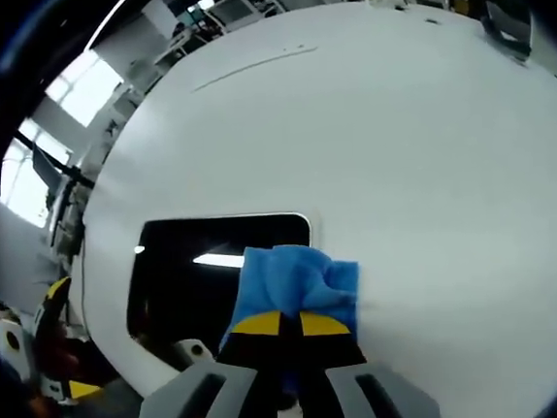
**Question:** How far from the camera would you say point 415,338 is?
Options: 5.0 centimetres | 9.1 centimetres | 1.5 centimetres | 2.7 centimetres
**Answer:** 9.1 centimetres

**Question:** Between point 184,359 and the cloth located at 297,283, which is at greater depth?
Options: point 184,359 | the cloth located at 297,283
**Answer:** point 184,359

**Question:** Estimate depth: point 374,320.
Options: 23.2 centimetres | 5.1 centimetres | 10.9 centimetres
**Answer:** 10.9 centimetres

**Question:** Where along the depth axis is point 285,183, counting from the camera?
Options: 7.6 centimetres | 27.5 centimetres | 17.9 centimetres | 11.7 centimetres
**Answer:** 17.9 centimetres

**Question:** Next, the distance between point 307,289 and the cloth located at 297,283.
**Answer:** 0.6 centimetres

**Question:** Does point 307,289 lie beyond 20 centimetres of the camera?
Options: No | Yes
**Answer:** No

